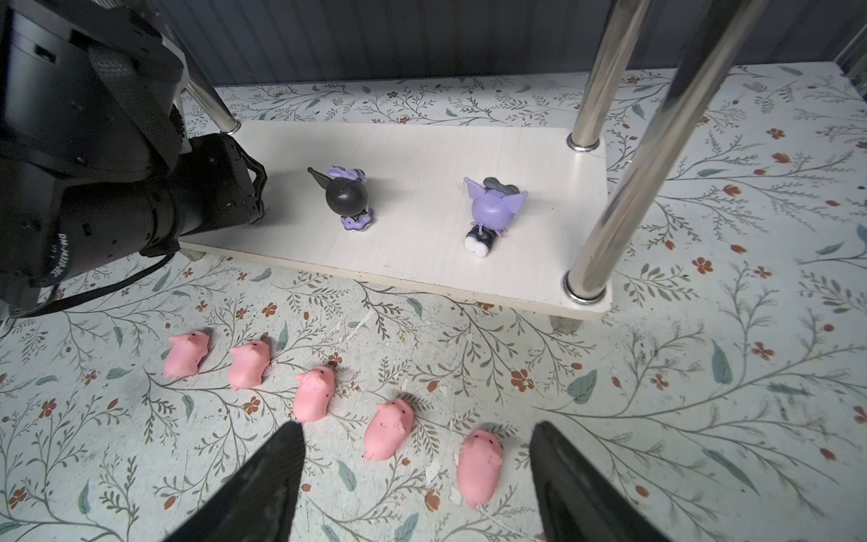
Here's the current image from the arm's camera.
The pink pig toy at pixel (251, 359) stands 0.027 metres high.
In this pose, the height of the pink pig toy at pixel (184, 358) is 0.027 metres.
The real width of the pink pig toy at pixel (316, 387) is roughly 0.030 metres.
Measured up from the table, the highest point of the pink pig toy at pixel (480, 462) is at 0.025 metres.
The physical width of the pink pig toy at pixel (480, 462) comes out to 0.030 metres.
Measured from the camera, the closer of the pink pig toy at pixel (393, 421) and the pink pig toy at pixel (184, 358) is the pink pig toy at pixel (393, 421).
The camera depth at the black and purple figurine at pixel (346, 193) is 0.258 metres.
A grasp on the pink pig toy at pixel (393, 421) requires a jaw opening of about 0.030 metres.
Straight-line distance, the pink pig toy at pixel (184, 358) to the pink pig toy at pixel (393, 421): 0.229 metres.
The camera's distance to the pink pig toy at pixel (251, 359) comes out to 0.295 metres.
